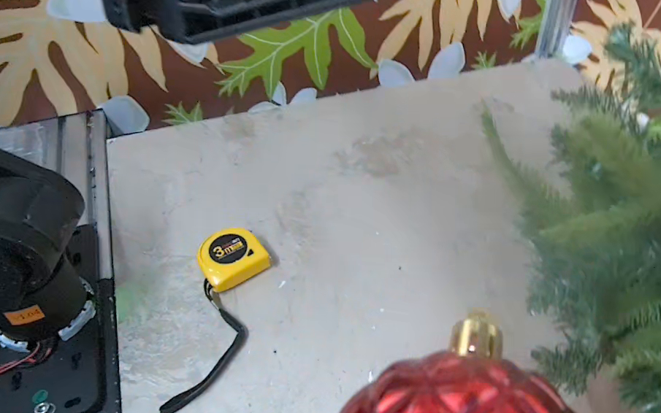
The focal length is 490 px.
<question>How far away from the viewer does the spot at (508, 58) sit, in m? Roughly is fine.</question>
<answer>I'd estimate 0.88 m.</answer>
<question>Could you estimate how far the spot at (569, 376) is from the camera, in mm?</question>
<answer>About 244 mm from the camera.</answer>
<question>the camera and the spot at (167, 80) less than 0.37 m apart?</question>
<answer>nope</answer>
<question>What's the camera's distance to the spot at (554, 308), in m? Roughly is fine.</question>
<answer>Roughly 0.25 m.</answer>
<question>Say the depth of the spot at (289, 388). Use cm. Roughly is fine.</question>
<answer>It's roughly 45 cm from the lens.</answer>
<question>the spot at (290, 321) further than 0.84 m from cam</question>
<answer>nope</answer>
